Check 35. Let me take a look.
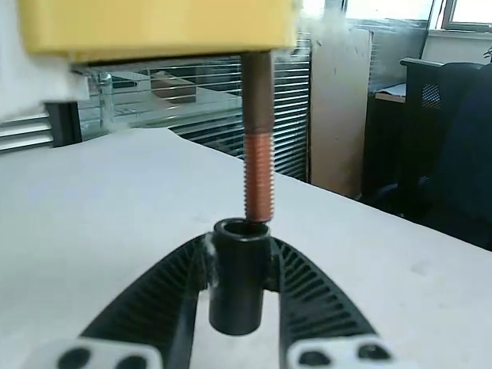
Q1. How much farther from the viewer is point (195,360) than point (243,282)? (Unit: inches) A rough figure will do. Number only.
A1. 5

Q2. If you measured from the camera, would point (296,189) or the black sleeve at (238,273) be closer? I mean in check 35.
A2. black sleeve at (238,273)

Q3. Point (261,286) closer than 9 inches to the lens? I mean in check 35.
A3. Yes

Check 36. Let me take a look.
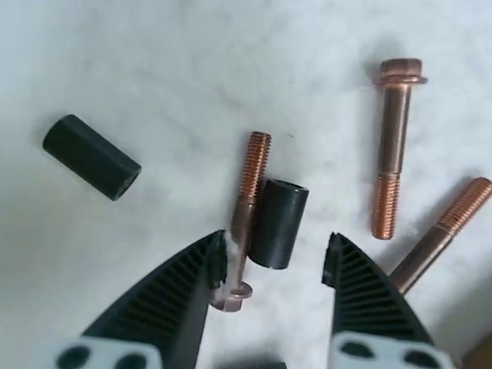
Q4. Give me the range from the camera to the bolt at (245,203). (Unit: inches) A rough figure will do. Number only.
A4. 6

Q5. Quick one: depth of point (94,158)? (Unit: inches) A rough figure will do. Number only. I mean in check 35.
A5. 23

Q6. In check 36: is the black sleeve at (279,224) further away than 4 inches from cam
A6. Yes

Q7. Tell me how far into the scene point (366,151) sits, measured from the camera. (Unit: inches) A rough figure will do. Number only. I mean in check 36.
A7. 6

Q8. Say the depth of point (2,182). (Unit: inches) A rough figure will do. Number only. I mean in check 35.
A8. 19

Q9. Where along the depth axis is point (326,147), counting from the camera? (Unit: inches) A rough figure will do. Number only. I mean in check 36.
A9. 6

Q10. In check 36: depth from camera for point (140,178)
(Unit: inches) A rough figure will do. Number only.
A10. 6

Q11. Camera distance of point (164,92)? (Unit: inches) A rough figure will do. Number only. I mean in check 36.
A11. 6

